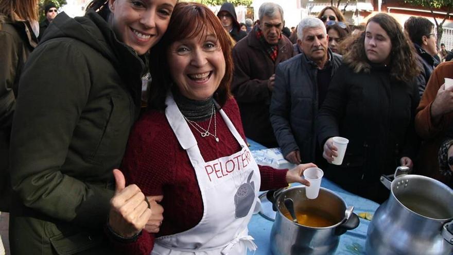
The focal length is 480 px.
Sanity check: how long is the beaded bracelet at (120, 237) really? approx. 0.08 meters
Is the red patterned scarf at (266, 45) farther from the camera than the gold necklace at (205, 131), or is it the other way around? the red patterned scarf
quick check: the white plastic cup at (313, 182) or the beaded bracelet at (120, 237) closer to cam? the beaded bracelet
